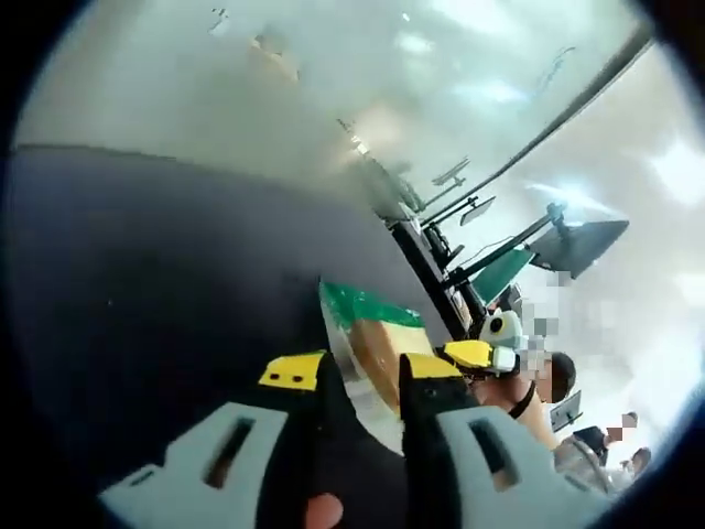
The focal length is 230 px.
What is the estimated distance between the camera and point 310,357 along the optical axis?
0.102 metres

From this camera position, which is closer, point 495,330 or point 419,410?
point 419,410

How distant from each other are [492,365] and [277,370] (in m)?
0.218

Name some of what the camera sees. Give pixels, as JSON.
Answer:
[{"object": "bread", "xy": [379, 337]}, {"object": "dark screen", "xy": [578, 245]}]

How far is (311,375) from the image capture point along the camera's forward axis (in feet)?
0.285

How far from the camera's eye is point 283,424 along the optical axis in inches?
2.20

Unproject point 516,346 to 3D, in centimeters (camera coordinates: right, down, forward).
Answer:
(19.2, 10.6, 22.1)

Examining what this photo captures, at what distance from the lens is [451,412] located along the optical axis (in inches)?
2.40

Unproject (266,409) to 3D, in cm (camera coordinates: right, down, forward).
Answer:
(-3.1, 5.1, 6.2)

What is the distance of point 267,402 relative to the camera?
0.216ft

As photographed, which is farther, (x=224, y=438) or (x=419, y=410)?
(x=419, y=410)

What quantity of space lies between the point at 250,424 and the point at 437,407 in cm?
6.3

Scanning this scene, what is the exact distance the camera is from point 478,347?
207mm

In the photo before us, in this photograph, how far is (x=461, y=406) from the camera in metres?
0.064

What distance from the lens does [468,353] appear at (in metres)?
0.198

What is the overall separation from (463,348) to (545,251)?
0.887 metres
